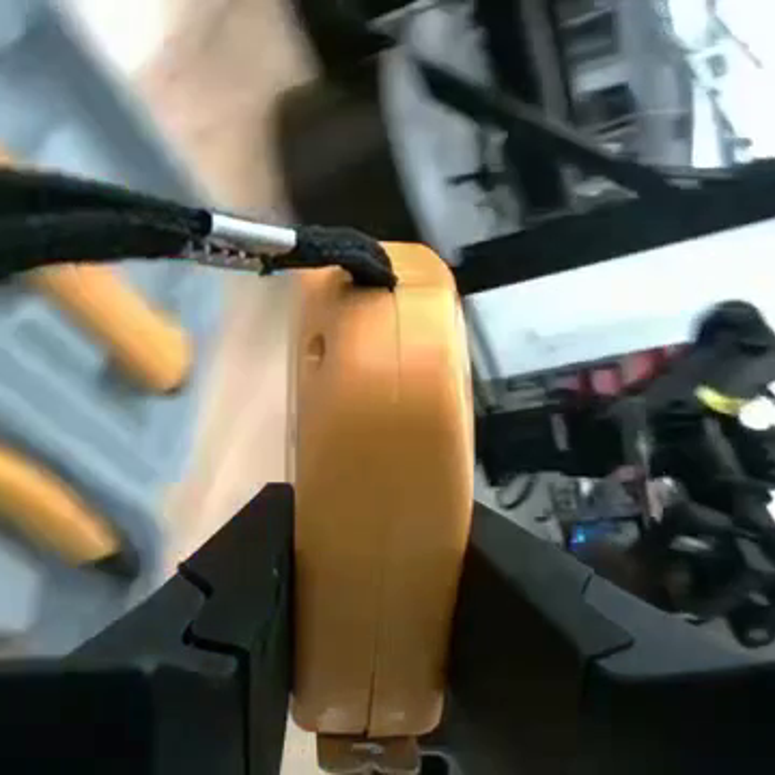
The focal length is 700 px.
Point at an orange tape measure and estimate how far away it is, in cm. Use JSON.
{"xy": [371, 485], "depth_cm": 7.8}
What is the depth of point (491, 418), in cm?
77.7
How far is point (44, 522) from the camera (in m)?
0.172
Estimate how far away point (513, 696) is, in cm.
7.2
